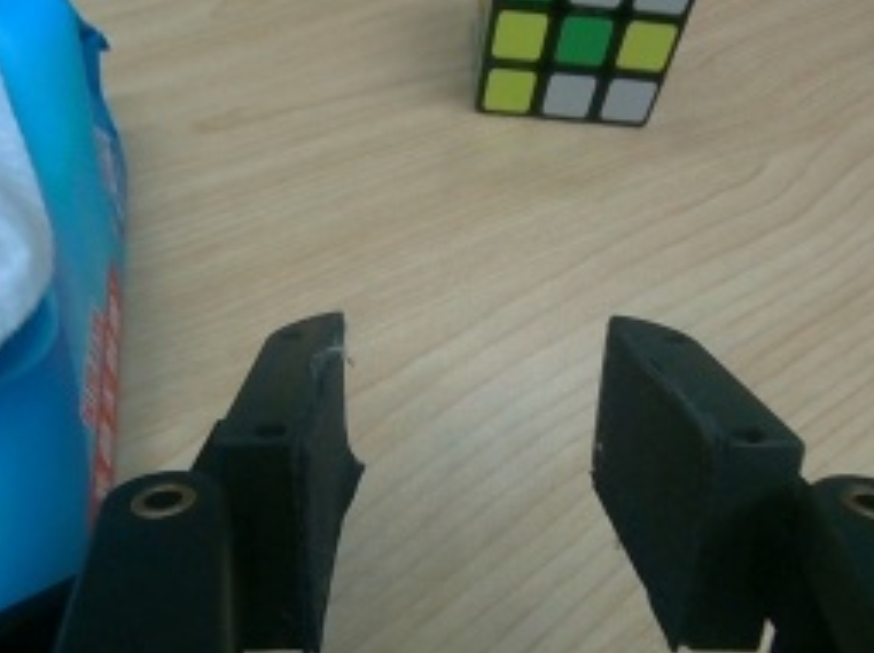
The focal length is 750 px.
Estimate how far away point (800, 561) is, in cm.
7.0
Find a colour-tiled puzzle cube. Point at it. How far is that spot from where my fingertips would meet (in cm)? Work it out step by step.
Where the fingertips would meet: at (469, 404), depth ~ 11.4 cm
Colour-tiled puzzle cube: at (586, 1), depth ~ 20.3 cm
Ahead = object depth - fingertip depth = 20.3 - 11.4 = 8.9 cm
Right of the fingertips ~ 4.0 cm
Down from the fingertips ~ -10.4 cm
Distance = sqrt(ahead**2 + right**2 + down**2) = sqrt(8.9**2 + 4.0**2 + (-10.4)**2) = 14.3 cm
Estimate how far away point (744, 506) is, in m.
0.074
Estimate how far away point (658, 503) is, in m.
0.084
